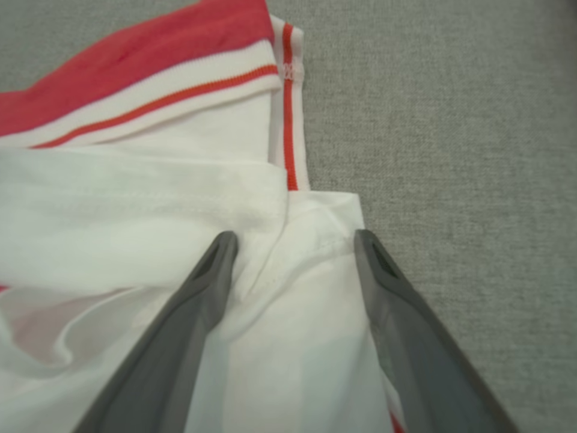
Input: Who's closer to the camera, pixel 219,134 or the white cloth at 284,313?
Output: The white cloth at 284,313.
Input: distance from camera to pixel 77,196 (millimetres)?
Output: About 105 mm.
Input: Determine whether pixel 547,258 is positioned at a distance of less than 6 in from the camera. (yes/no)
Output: Yes.
